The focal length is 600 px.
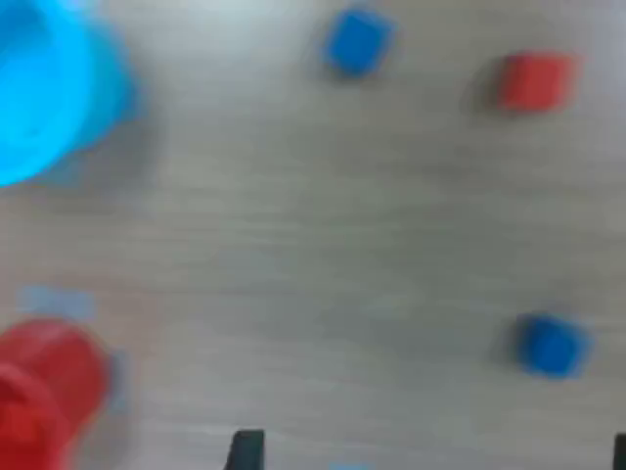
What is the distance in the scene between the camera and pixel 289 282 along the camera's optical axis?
360 mm

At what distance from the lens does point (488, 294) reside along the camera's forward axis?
35.4 cm

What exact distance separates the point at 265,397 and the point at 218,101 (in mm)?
185

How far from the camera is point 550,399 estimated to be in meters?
0.370

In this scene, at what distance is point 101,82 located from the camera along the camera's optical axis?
0.279 m

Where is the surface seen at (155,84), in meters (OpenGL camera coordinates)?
(-0.087, 0.084, -0.334)

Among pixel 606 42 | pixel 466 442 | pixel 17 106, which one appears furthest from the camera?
pixel 466 442

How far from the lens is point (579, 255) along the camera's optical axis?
345 mm

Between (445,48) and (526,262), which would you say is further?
(526,262)

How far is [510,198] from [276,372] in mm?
176

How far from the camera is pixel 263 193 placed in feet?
1.136

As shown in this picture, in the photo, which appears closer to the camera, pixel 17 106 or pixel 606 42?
pixel 606 42

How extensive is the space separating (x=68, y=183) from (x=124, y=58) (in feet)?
0.264

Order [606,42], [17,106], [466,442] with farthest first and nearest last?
[466,442] > [17,106] > [606,42]

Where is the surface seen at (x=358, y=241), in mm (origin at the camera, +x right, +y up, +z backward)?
(27, -3, -351)

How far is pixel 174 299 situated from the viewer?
368 millimetres

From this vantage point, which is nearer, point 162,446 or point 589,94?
point 589,94

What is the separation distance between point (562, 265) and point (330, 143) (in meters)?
0.151

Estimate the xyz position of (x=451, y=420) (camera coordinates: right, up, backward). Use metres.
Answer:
(0.088, -0.115, -0.378)

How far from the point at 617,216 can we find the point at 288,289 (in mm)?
192

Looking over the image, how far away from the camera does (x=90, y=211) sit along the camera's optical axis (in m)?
0.356

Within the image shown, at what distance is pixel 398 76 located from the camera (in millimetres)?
324

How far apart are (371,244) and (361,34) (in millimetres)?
118
